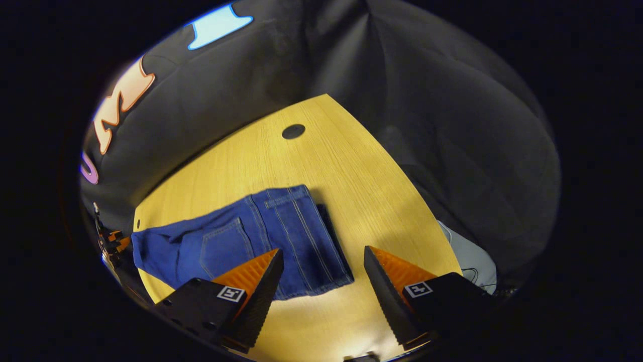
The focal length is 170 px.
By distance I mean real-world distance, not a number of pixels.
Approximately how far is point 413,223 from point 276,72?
40.8 cm

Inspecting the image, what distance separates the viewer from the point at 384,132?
571 millimetres

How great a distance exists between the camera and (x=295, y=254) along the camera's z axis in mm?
173

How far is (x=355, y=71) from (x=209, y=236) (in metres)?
0.521

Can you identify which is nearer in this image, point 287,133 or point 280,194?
point 280,194

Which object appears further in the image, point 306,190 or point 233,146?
point 233,146

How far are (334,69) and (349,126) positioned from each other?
201 mm

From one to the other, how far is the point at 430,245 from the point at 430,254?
13 millimetres

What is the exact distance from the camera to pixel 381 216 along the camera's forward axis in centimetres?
19.0

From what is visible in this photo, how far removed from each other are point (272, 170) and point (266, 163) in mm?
23

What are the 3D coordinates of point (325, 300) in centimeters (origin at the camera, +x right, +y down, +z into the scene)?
(0.4, 15.8, 14.7)

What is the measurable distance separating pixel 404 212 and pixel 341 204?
0.085 meters

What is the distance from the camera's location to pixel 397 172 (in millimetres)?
217

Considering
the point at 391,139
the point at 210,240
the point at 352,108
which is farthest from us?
the point at 391,139

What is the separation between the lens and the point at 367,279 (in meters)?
0.152

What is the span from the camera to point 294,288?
15.2cm

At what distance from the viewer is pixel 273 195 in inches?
7.53

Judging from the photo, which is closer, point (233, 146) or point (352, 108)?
point (233, 146)

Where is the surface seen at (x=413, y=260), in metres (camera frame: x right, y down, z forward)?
(0.110, 0.103, 0.151)

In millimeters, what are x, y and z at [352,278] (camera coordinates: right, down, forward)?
(35, 122, 154)

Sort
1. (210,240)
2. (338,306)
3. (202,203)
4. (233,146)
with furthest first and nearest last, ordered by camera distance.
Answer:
(233,146)
(202,203)
(210,240)
(338,306)

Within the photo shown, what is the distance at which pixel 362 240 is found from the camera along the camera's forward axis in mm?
181

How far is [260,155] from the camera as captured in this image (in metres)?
0.290
